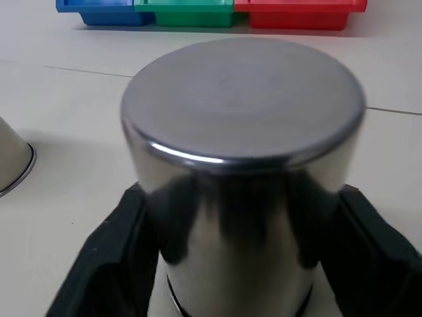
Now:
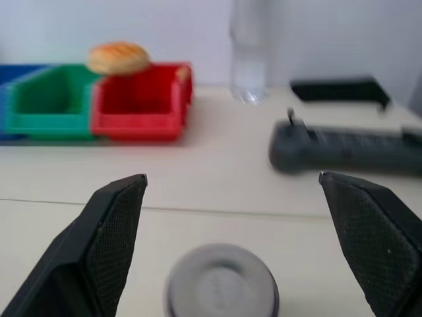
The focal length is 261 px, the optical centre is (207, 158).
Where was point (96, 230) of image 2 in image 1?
on the gripper
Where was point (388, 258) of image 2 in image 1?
on the gripper
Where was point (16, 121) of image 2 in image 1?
out of view
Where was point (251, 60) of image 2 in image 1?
out of view
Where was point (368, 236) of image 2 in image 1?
on the gripper
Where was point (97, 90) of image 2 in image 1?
out of view
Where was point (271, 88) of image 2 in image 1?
out of view
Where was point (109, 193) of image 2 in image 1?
on the gripper
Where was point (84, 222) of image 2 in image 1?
on the gripper
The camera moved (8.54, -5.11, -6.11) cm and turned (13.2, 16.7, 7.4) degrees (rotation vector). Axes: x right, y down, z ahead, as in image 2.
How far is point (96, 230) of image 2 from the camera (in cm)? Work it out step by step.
Same point in image 1: it moves with the camera, so can't triangulate
Depth ~ 6.3 cm
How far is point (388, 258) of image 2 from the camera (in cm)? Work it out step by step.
Same point in image 1: it moves with the camera, so can't triangulate
Depth ~ 6.5 cm
